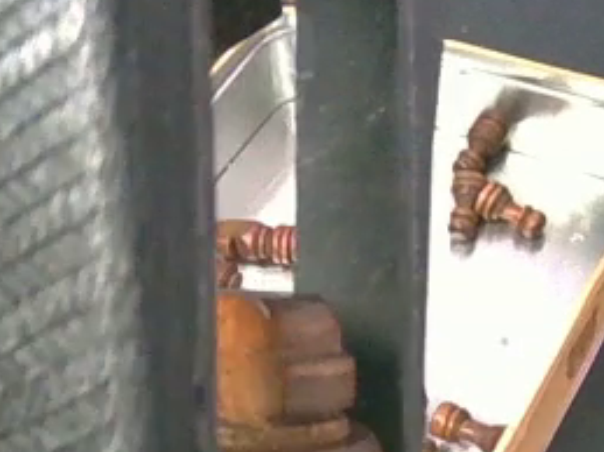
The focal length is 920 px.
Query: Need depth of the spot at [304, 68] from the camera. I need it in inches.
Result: 3.3 inches.
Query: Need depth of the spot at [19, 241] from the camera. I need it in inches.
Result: 1.7 inches.
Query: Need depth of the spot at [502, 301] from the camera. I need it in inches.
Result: 14.2 inches.
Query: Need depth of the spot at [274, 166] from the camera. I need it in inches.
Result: 16.9 inches.
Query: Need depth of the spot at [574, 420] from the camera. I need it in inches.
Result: 12.9 inches.
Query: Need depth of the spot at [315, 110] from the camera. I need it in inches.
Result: 3.2 inches.
